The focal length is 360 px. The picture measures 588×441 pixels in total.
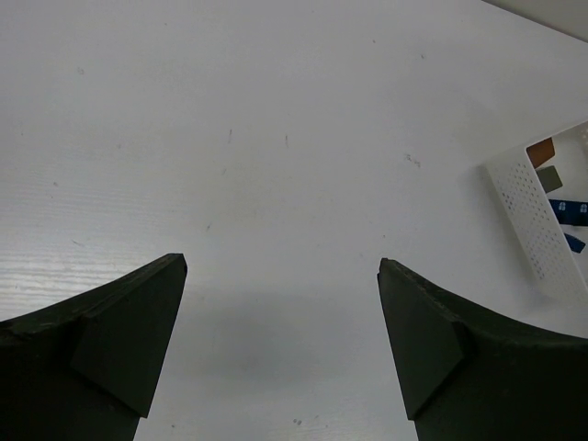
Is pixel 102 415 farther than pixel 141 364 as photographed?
No

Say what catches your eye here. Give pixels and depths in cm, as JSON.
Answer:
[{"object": "blue block", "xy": [570, 209], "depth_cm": 52.9}, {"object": "brown-orange block", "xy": [541, 150], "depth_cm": 54.7}, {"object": "grey block", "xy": [550, 177], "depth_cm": 54.9}]

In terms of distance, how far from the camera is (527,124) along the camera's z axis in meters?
0.569

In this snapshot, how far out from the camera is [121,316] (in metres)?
0.096

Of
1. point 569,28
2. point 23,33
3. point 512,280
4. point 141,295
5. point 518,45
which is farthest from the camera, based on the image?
point 569,28

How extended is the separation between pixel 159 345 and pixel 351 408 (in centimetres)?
31.2

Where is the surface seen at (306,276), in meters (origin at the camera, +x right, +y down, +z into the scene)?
(0.013, 0.056, 0.386)

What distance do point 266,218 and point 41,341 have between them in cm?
31.9

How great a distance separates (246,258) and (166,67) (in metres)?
0.217

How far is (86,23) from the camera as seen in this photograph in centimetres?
35.6

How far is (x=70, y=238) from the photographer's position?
315 millimetres

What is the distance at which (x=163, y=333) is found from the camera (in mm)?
127

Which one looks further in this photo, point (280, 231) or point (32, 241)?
point (280, 231)

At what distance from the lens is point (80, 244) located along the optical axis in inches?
12.46

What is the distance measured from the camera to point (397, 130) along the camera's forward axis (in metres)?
0.471

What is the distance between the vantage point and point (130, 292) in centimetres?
10.1

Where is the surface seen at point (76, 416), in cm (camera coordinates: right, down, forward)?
(-4.8, 4.2, 7.8)

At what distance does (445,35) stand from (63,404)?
0.633 m
